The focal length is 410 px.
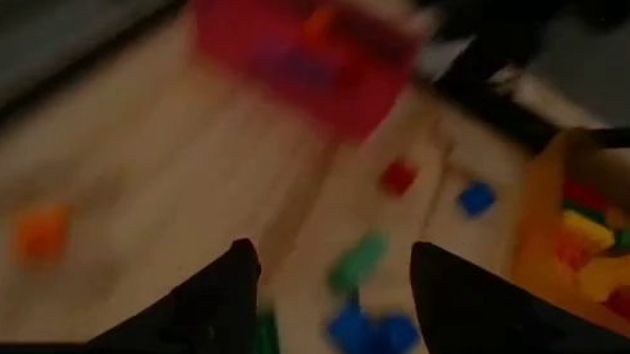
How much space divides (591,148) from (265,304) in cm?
47.9

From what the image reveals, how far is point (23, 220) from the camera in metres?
0.296

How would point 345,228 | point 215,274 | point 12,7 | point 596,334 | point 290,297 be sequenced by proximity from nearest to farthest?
point 596,334, point 215,274, point 290,297, point 345,228, point 12,7

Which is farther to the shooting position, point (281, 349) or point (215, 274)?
point (281, 349)

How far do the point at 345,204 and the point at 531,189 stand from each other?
264 mm

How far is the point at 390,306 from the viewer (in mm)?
373

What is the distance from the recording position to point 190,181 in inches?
15.57

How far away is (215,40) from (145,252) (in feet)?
0.847

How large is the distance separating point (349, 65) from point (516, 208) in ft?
0.916

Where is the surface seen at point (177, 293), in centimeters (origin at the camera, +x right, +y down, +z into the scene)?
(-2.5, 2.1, 7.3)

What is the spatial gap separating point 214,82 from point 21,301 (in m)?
0.292

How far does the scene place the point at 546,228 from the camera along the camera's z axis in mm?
445

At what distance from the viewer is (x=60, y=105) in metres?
0.395

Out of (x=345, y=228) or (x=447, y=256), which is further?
(x=345, y=228)

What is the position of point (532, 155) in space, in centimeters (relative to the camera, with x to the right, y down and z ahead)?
(31.1, -3.0, 59.8)

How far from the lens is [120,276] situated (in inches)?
12.80

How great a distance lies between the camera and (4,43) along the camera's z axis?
4.596 ft

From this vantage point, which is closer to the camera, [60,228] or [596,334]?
[596,334]

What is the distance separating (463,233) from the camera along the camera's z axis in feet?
1.550

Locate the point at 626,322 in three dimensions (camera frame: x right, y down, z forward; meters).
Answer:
(0.293, 0.137, 0.389)

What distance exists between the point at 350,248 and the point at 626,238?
1.232ft

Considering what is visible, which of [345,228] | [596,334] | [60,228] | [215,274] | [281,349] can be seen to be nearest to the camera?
[596,334]

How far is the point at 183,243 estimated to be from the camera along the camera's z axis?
0.359 meters
